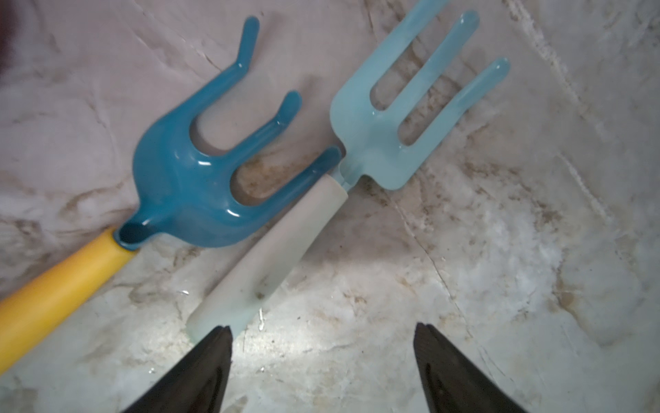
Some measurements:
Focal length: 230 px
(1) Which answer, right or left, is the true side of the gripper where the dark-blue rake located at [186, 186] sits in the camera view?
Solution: left
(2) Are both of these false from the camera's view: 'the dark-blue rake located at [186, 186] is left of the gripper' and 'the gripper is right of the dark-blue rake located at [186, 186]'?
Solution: no
